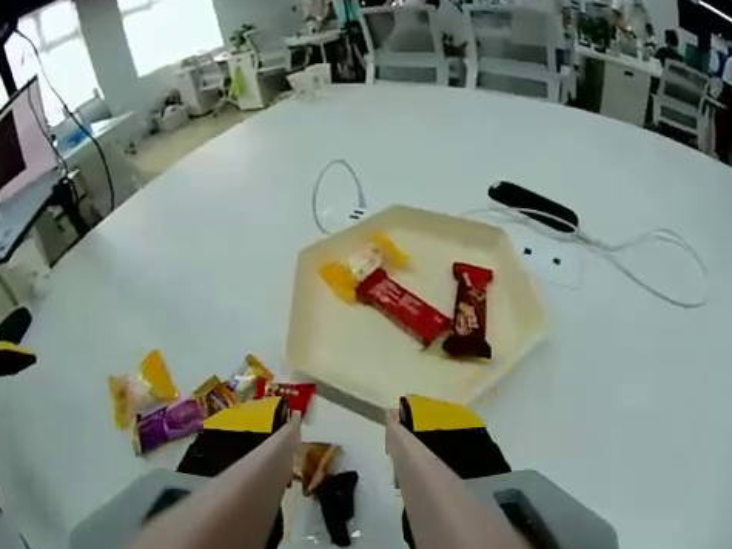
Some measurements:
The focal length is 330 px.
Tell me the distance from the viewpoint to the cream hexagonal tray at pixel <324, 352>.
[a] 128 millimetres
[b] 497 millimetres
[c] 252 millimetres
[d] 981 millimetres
[c] 252 millimetres
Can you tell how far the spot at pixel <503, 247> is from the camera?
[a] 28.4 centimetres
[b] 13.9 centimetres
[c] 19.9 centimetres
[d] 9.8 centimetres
[a] 28.4 centimetres
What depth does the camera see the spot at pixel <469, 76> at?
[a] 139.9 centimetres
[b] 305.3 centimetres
[a] 139.9 centimetres
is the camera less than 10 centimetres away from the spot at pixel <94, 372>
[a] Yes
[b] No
[b] No
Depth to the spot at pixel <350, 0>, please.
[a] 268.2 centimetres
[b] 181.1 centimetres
[a] 268.2 centimetres
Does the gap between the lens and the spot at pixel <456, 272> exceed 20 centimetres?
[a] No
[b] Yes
[b] Yes
